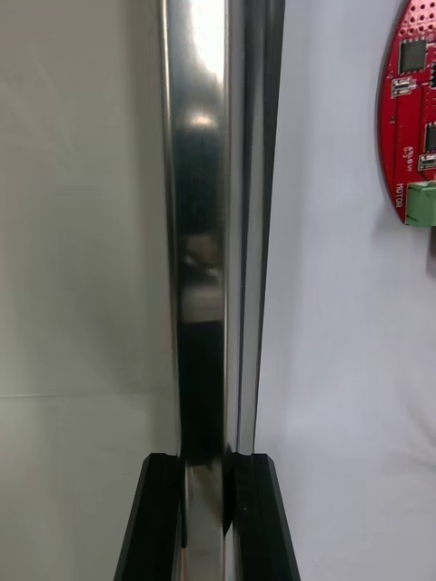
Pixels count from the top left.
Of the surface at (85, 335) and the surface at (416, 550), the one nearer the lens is the surface at (85, 335).
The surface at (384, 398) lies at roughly 12cm from the camera.
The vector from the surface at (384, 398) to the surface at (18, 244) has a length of 12cm.
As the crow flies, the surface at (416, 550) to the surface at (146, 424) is 13cm.
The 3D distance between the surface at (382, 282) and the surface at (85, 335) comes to 9cm.
